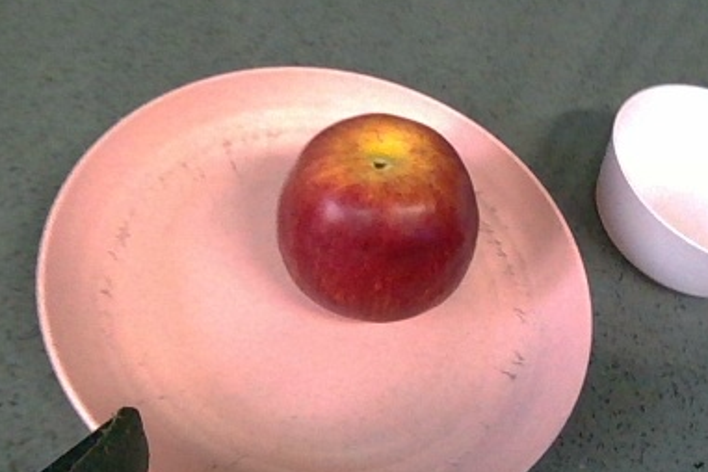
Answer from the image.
- breadth of the apple: 3.0 inches
- measured depth of the apple: 10.3 inches
- 3D distance between the apple seen at (378, 209) and the plate seen at (311, 424): 3.4 inches
